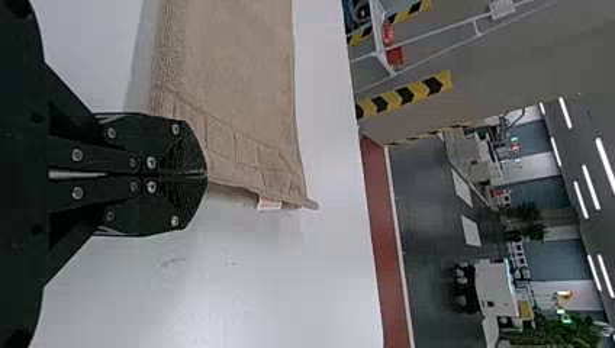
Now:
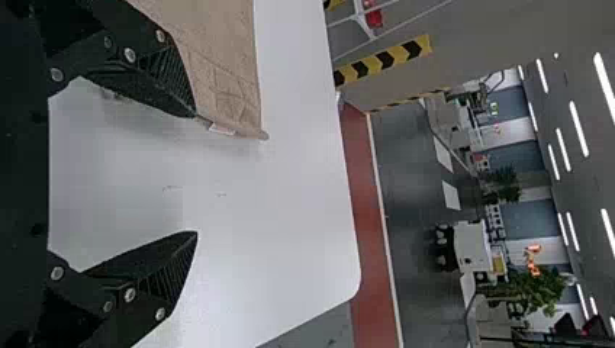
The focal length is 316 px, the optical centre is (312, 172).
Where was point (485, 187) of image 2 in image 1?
[506, 223]
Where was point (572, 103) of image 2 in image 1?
[598, 140]
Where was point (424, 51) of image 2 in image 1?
[445, 87]
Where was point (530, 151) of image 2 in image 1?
[554, 187]
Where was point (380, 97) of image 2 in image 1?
[400, 132]
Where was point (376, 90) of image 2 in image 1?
[395, 124]
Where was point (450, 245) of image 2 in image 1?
[471, 286]
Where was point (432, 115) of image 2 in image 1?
[451, 148]
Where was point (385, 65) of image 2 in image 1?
[404, 101]
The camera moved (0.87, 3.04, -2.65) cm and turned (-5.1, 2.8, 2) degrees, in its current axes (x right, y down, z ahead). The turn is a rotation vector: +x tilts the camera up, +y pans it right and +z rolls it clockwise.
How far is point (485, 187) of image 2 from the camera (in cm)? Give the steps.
Match in image 1: (506, 223)
Lens distortion: small
Without the rotation = (506, 223) rotated by (5.1, -2.8, -2) degrees = (485, 187)
Parallax in x = 485 - 485 = 0 px, too small to triangulate
Depth: about 1328.9 cm
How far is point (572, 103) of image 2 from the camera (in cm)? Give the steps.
Match in image 1: (598, 140)
Lens distortion: small
Without the rotation = (598, 140) rotated by (5.1, -2.8, -2) degrees = (573, 104)
Parallax in x = 573 - 572 = 1 px, too small to triangulate
Depth: about 690.4 cm
